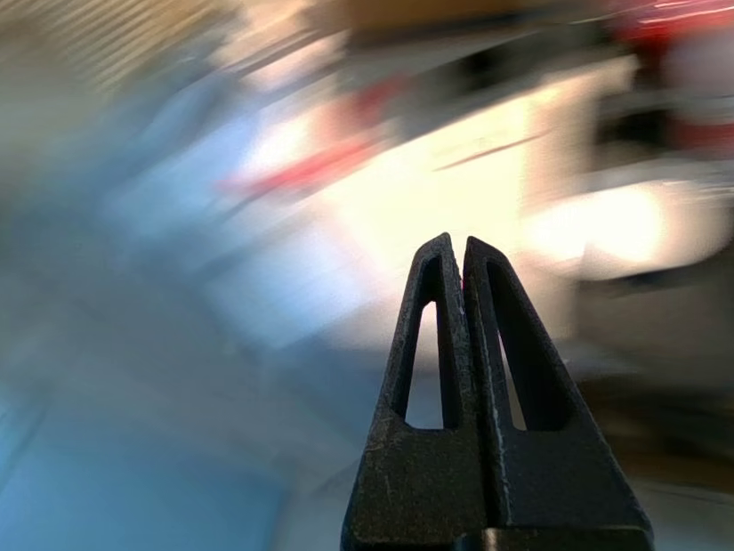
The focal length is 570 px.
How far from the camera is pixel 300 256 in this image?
59.4 cm

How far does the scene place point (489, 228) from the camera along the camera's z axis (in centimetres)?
53.3

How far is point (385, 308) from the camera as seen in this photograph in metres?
0.530

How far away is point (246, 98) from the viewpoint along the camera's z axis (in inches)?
29.10

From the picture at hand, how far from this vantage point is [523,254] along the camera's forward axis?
498 mm

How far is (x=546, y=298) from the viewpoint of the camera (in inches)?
18.38

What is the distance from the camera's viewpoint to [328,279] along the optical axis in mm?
569

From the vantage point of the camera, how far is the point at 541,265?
18.96 inches

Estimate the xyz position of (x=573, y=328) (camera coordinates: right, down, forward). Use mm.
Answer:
(164, 42, 448)

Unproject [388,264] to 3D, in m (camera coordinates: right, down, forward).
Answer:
(0.021, -0.010, 0.556)

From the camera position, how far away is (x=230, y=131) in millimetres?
716
